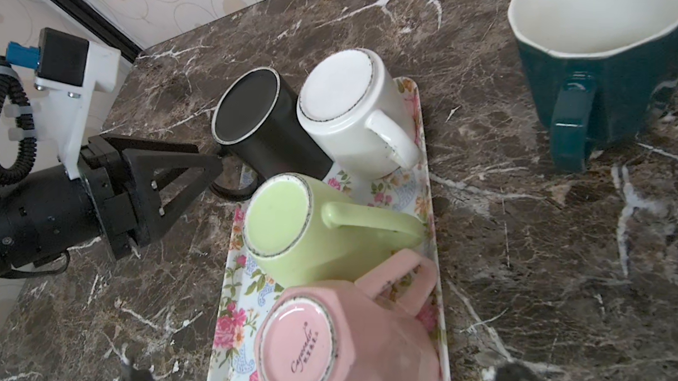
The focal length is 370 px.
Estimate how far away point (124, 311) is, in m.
0.460
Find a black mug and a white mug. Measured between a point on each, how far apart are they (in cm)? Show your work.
Black mug: pixel (256, 128), depth ~ 30.9 cm
White mug: pixel (352, 112), depth ~ 28.4 cm
Offset in the image plane ~ 7.8 cm
Depth offset = 30.9 - 28.4 = 2.5 cm
Total distance = sqrt(offset in the image plane**2 + depth offset**2) = sqrt(7.8**2 + 2.5**2) = 8.2 cm
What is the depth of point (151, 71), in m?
0.747
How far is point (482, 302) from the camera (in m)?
0.259
